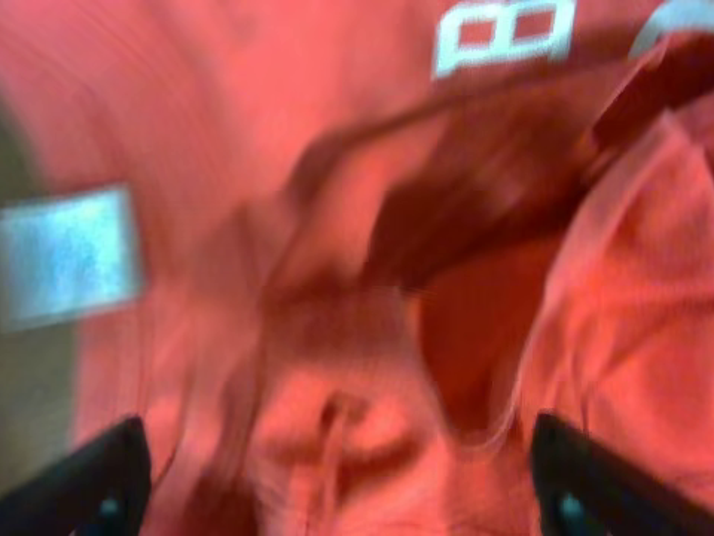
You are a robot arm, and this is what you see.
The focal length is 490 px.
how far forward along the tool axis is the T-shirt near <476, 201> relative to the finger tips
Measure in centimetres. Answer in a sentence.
Counting only the direction the gripper points, the T-shirt is ahead of the jaw tips by 7.0 centimeters.
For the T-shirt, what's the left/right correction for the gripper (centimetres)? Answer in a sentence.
The side offset from the fingertips to the T-shirt works out to 4.1 centimeters right.
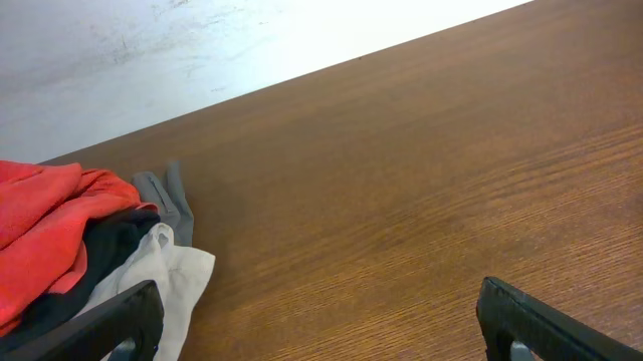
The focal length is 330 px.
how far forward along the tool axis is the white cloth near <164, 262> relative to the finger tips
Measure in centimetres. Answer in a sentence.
Counting only the direction the gripper points, the white cloth is ahead of the jaw tips by 13.4 centimeters.
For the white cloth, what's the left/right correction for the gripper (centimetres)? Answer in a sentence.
The side offset from the fingertips to the white cloth works out to 12.7 centimeters left.
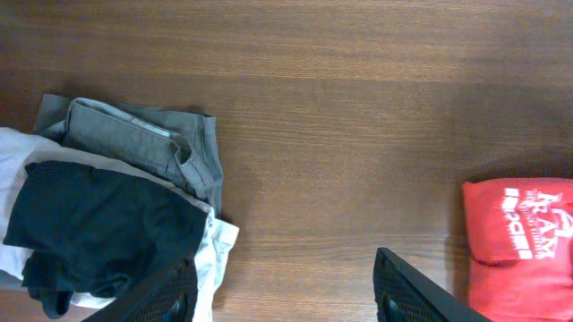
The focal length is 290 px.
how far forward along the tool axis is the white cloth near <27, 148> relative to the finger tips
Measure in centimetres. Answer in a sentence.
Counting only the direction the gripper points, the white cloth is ahead of the jaw tips by 22.8 centimeters.
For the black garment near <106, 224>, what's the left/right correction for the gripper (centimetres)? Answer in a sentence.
The side offset from the fingertips to the black garment near <106, 224> works out to 20.1 centimeters left.
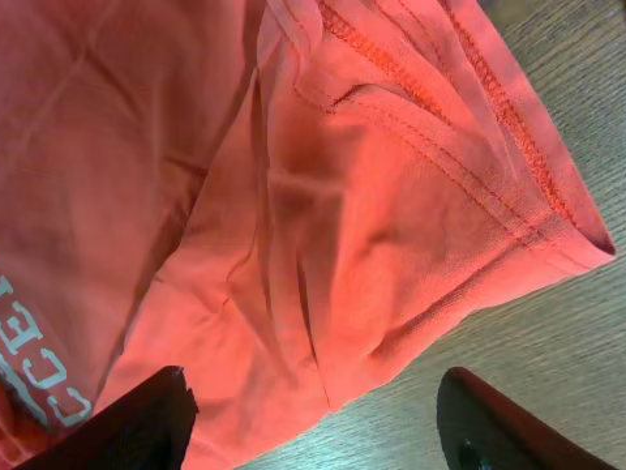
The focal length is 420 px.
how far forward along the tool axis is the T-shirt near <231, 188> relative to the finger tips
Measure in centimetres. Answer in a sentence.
Counting only the direction the gripper points, the T-shirt near <231, 188> is ahead of the jaw tips by 11.8 centimeters.
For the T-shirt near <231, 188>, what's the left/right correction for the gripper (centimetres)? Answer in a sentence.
The side offset from the fingertips to the T-shirt near <231, 188> works out to 3.9 centimeters left.
